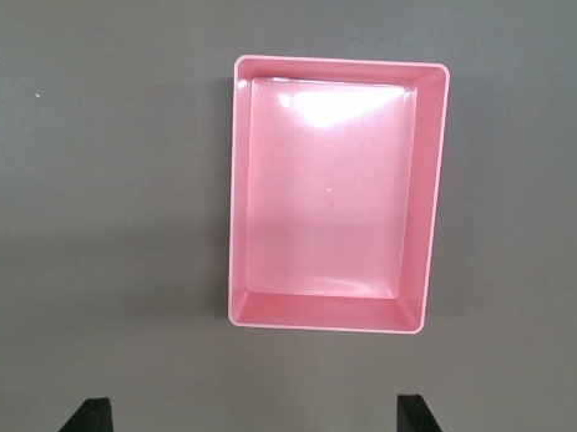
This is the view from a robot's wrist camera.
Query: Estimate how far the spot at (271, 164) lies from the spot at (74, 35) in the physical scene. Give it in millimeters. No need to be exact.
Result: 308
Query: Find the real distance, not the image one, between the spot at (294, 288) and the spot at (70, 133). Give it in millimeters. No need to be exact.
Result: 374
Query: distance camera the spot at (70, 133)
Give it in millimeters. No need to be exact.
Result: 654
